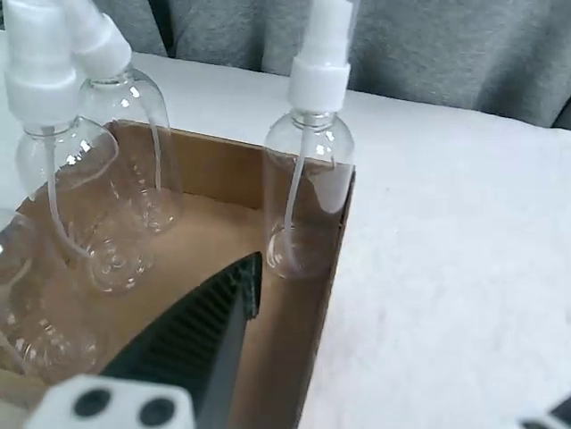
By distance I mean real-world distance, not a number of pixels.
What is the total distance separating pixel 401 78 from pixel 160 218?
261 millimetres

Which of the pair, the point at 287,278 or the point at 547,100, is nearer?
the point at 287,278

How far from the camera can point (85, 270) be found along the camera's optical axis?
23.9cm

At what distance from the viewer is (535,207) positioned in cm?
31.7

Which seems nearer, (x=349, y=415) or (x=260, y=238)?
(x=349, y=415)

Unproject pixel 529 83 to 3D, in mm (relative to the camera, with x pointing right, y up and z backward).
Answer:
(218, 121, -373)

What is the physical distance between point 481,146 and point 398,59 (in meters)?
0.110

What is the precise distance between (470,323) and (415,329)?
3.4cm

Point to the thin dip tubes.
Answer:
[293,191]

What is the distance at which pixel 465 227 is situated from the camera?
0.290 meters

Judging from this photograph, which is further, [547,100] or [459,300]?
[547,100]

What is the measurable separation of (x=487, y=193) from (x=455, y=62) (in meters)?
0.128

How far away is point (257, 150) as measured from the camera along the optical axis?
255 mm

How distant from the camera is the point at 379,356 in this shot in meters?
0.220

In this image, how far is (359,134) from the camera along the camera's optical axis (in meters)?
0.368

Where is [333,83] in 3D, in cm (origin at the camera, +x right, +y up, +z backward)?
(1.6, 5.4, -16.5)

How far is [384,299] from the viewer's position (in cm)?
24.4

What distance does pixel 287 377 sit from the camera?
215 mm
